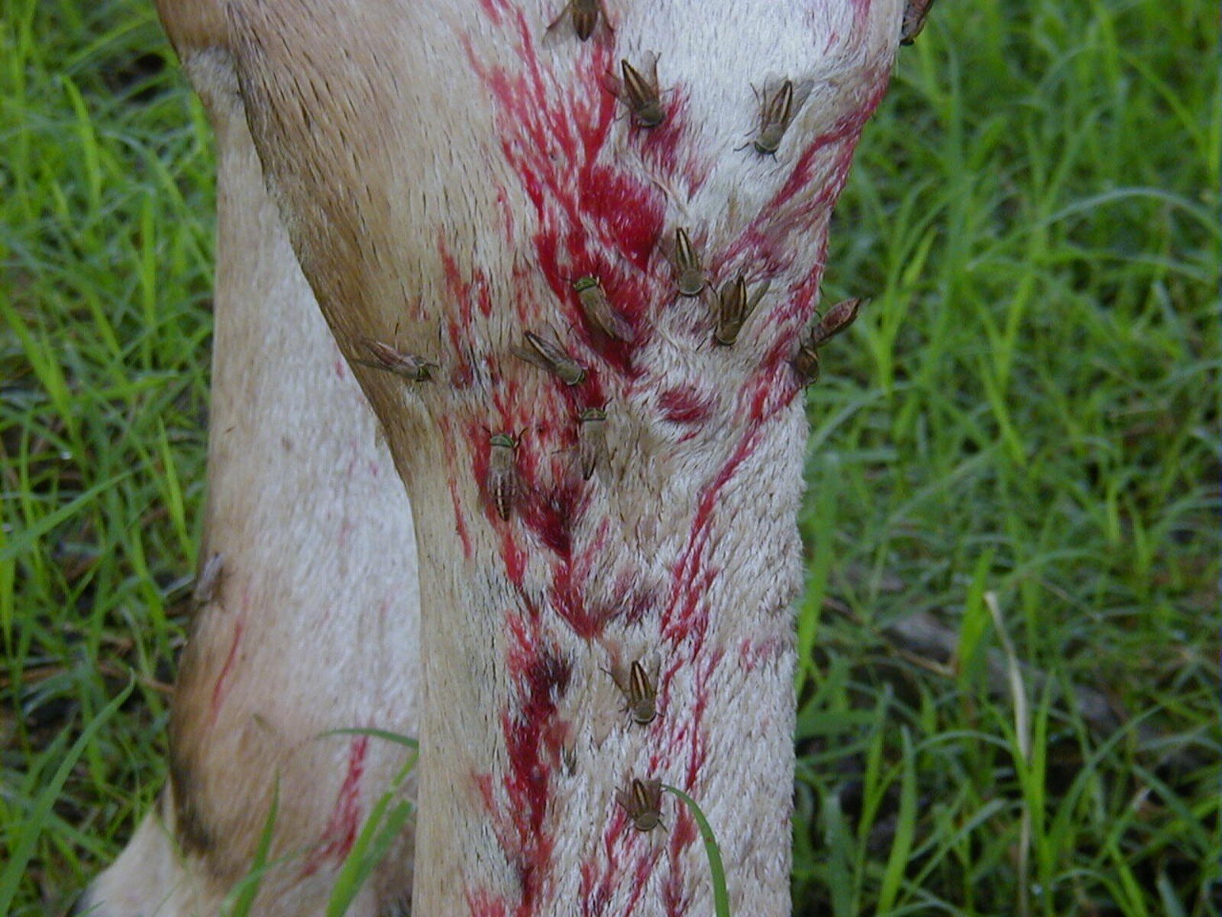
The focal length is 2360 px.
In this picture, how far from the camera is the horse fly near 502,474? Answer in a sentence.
The distance from the camera to the horse fly near 502,474 is 43.0 cm.
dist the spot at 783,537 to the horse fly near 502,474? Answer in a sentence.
The vector from the spot at 783,537 to the horse fly near 502,474 has a length of 6.0 cm.
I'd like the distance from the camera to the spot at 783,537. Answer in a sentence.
From where the picture was taken, the spot at 783,537 is about 45.4 cm away.
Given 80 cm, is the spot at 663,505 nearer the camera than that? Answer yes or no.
yes
